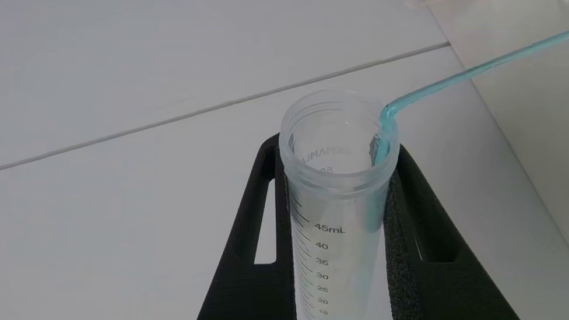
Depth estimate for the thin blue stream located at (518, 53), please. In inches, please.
12.2

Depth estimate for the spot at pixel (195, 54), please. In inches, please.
17.5

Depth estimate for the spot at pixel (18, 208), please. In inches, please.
15.0

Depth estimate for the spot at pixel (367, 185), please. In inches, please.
4.0

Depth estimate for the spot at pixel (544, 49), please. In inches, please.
11.1

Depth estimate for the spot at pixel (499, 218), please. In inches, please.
12.5

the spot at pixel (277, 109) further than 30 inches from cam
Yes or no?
no

